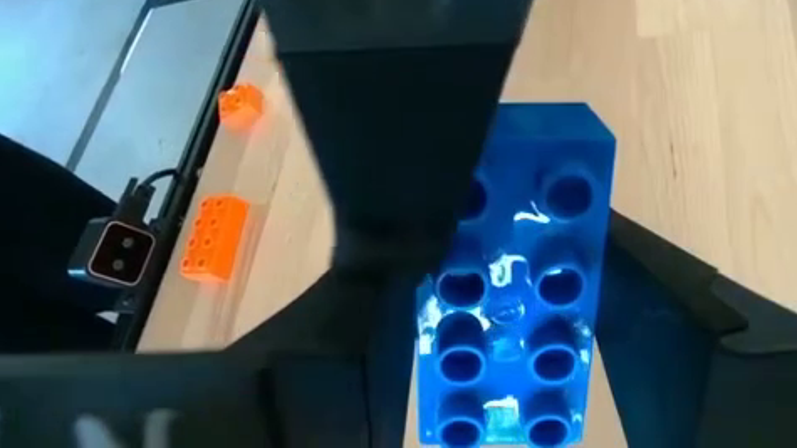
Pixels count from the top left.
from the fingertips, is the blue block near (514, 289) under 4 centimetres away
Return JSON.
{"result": true}
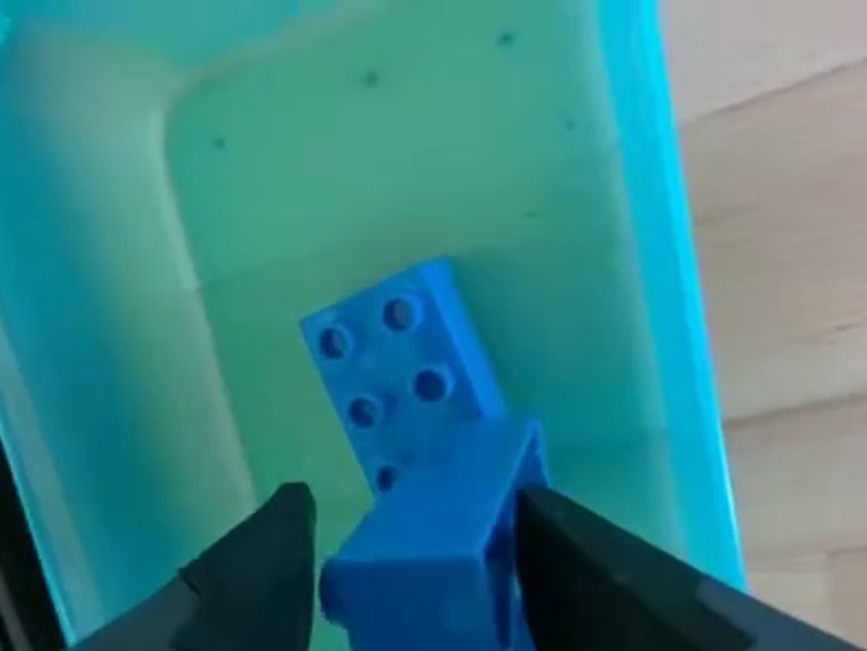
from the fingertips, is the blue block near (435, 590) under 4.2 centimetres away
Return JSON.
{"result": true}
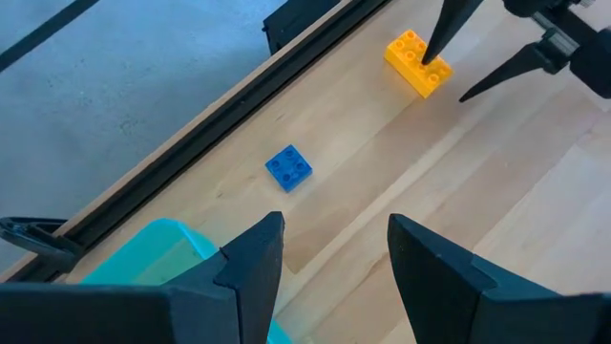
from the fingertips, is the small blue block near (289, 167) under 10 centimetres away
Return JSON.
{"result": false}
